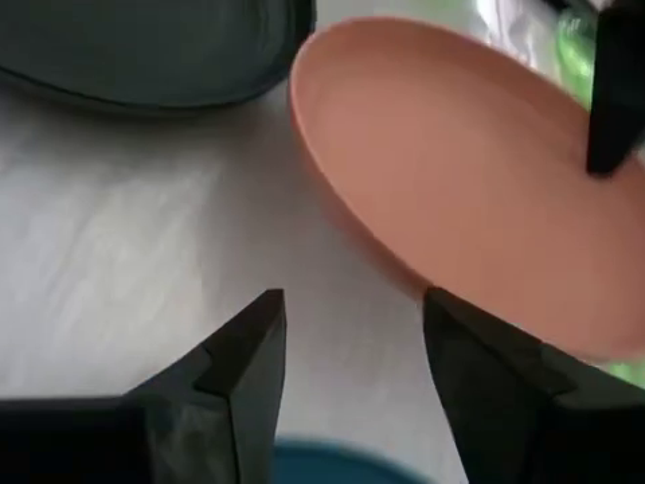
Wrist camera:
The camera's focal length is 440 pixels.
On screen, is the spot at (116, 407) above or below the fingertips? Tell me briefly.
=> In the image, the spot at (116, 407) is below the fingertips.
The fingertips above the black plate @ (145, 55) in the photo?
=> No.
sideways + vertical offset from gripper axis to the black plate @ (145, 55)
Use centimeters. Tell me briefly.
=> Shift 8 cm left and 7 cm up.
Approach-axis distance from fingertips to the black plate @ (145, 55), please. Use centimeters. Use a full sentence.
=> Only counting the approach direction, the black plate @ (145, 55) is forward of the fingertip plane by 11 cm.
